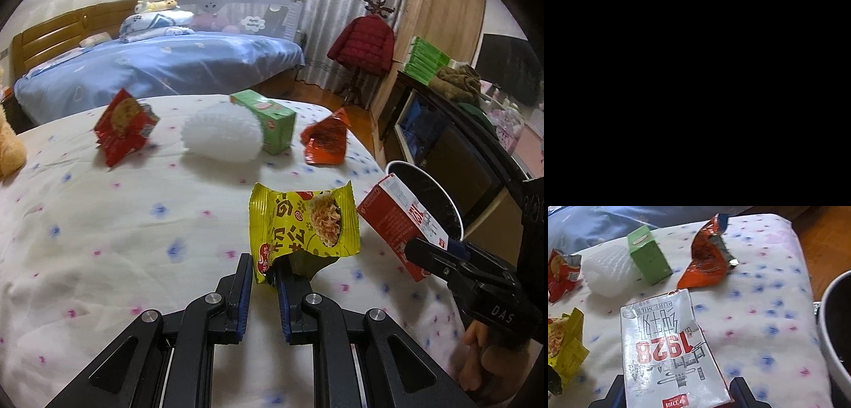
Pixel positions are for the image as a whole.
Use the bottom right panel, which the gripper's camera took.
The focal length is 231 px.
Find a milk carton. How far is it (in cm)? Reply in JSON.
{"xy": [670, 360], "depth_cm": 11.2}
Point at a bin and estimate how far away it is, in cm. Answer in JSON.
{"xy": [845, 386], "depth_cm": 13.3}
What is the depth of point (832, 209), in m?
1.320
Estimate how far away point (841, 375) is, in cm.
13.7
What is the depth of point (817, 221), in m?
1.224
